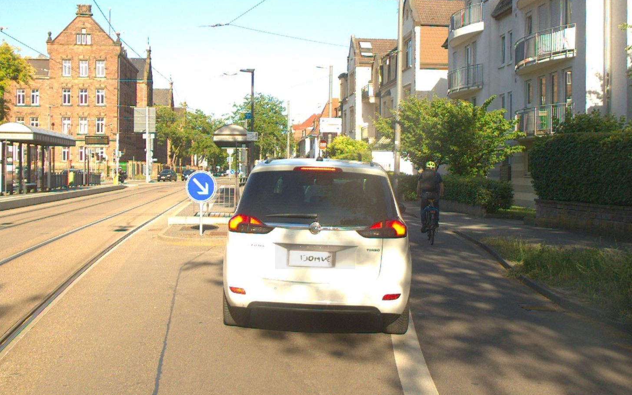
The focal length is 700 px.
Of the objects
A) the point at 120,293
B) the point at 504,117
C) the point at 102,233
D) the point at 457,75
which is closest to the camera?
the point at 120,293

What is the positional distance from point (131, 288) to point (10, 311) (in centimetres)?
182

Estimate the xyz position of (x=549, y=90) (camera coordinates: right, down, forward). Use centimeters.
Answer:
(929, -406, 2827)

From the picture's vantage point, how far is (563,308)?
8748mm

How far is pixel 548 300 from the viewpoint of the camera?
30.3 feet

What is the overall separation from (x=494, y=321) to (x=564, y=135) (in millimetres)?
11567

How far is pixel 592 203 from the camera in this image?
54.8 ft

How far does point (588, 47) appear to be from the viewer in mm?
25226

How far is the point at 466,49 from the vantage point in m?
38.4

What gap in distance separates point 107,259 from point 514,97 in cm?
2391

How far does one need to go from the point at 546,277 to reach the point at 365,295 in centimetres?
505

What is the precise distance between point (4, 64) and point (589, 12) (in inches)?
1831

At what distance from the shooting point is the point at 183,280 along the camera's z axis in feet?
32.0

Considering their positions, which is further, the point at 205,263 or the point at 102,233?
the point at 102,233

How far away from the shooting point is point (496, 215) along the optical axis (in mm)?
23669

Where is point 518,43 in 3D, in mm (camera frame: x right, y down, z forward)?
(8926, -6505, 31317)

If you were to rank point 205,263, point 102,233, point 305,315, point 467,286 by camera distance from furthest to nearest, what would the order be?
point 102,233, point 205,263, point 467,286, point 305,315

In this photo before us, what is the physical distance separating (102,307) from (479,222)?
50.4 feet

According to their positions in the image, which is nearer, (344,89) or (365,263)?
(365,263)

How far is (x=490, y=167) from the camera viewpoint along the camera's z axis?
2909 cm

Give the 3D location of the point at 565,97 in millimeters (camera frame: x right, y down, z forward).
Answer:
(9515, -3663, 27139)

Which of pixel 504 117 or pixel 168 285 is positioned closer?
pixel 168 285

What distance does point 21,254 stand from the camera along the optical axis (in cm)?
1271
